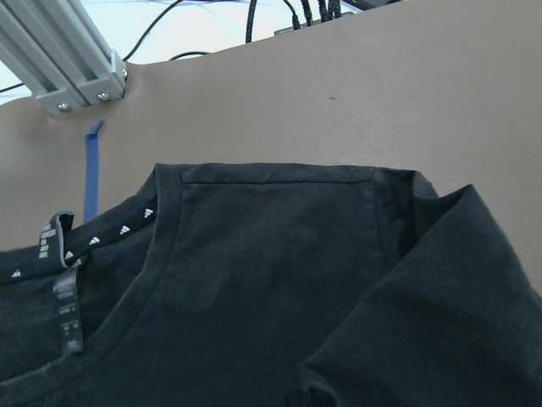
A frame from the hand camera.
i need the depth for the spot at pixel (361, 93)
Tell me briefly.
Along the camera's viewing axis, the spot at pixel (361, 93) is 28.4 cm out.
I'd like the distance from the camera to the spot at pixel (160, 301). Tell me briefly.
The z-distance from the camera to the spot at pixel (160, 301) is 23.3 cm.
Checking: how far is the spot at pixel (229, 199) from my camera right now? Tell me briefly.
Measured from the camera, the spot at pixel (229, 199) is 25.6 cm away.
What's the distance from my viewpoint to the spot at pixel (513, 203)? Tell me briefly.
Along the camera's viewing axis, the spot at pixel (513, 203) is 23.0 cm out.
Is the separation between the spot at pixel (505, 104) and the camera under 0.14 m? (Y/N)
N
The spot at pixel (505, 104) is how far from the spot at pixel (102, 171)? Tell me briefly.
Between the spot at pixel (102, 171) and the spot at pixel (505, 104), the distance is 28.6 cm.
